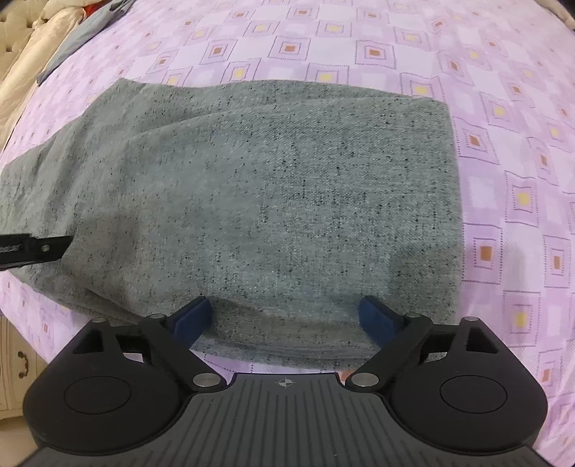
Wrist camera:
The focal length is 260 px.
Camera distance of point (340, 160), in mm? Looks like 134 millimeters.
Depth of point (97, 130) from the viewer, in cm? I'd say 20.9 centimeters.
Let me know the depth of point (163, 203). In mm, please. I'd estimate 163 millimeters.
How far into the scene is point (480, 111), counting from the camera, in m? Approximately 0.157 meters.
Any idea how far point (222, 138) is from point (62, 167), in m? Straight line: 0.197 meters.
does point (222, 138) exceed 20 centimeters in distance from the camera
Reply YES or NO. NO
